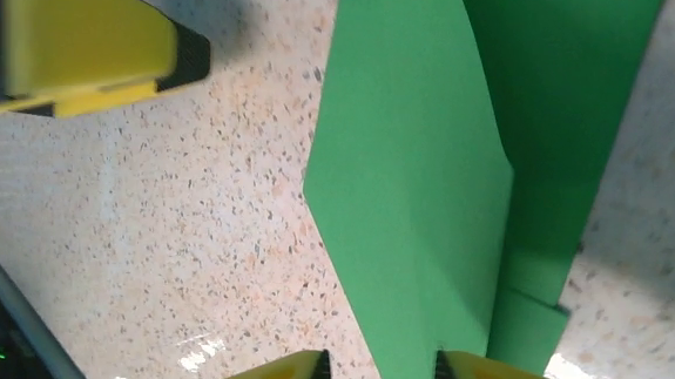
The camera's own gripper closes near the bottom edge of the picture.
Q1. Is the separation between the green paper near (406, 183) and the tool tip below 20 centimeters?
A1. yes

